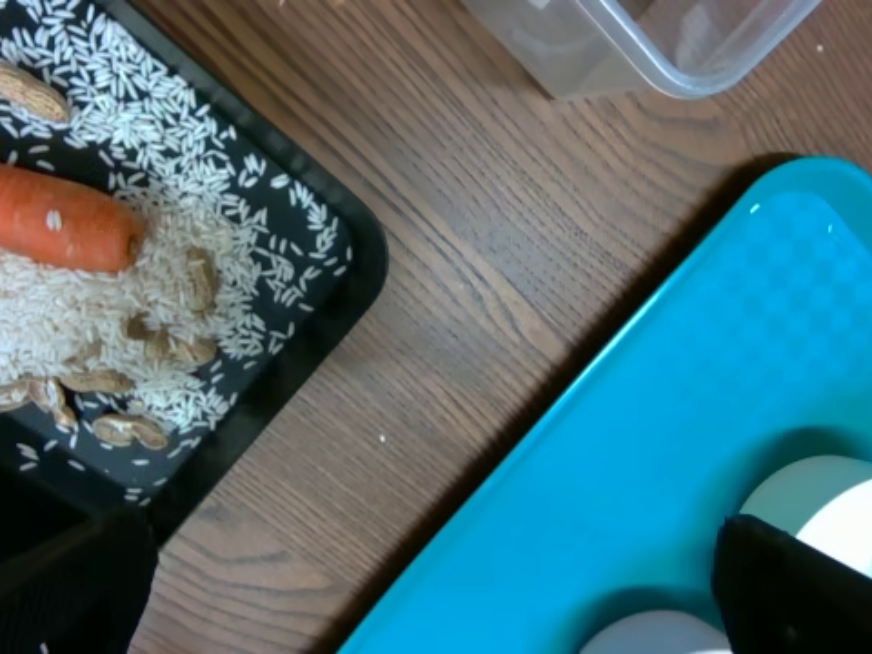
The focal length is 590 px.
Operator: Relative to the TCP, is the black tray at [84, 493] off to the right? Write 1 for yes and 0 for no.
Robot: 0
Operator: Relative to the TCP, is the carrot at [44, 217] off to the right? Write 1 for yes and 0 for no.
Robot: 0
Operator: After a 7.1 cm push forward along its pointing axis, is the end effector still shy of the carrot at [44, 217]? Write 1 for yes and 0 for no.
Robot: 1
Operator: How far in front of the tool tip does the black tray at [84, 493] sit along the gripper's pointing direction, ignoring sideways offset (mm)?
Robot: Approximately 121 mm.
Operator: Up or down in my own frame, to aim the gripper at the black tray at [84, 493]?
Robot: Down.
